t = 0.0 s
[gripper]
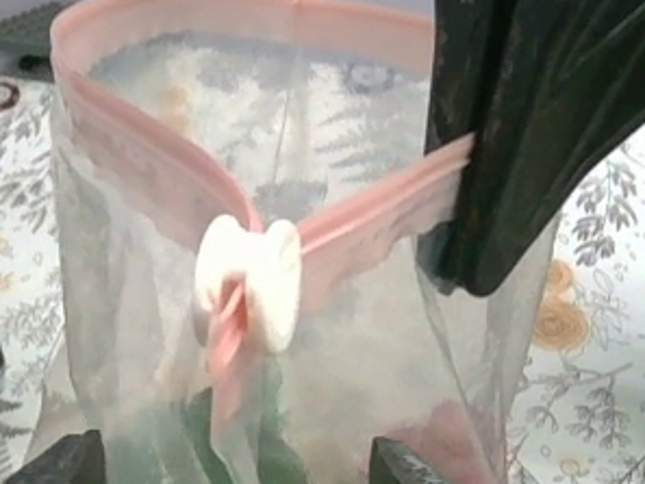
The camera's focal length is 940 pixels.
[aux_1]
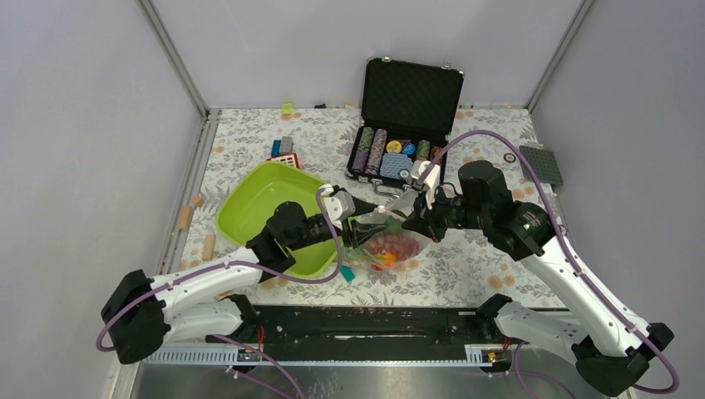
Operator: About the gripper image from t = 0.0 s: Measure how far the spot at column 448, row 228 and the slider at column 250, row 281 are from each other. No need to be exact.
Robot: ~49 mm.
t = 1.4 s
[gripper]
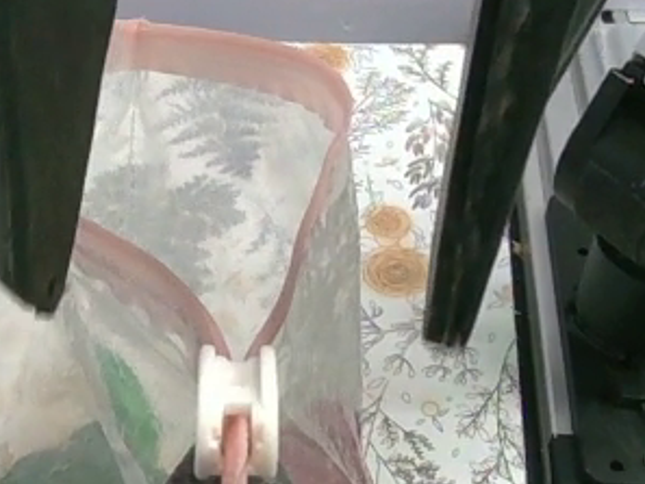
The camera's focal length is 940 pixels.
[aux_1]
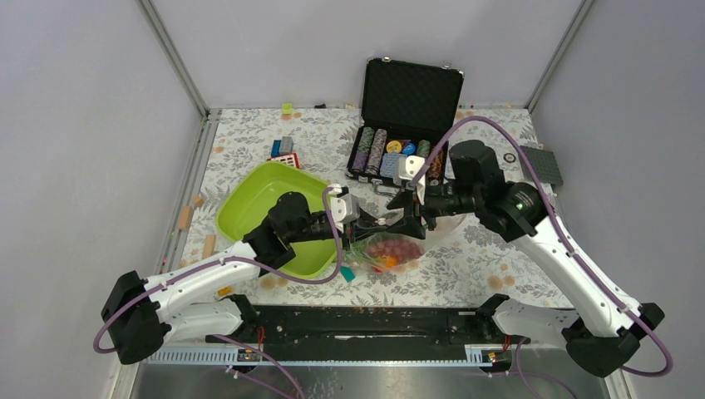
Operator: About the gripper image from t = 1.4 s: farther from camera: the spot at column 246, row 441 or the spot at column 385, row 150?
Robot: The spot at column 385, row 150.
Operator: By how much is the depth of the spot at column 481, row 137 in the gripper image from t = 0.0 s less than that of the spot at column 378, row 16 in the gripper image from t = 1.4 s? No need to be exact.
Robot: 602 mm.
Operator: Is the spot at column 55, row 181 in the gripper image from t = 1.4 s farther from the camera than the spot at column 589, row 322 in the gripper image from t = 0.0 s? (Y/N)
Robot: N.
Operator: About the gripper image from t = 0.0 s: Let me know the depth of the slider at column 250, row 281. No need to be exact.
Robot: ~115 mm.
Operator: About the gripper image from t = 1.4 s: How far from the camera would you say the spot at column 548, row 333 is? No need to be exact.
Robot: ~501 mm.
